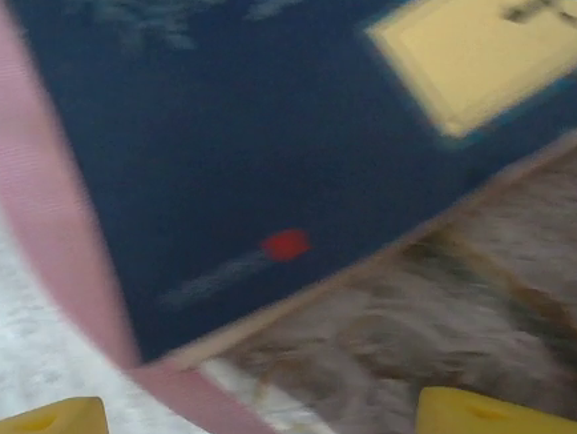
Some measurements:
Q: Sweeping your eyes across the image from right to left, which do you reach first, the pink woven strap at 1,103 or the book at 285,83?
A: the book
Q: If a cloth were dragged sideways across the view toward the left, which would be the final one it met, the pink woven strap at 1,103 or the book at 285,83?
A: the pink woven strap
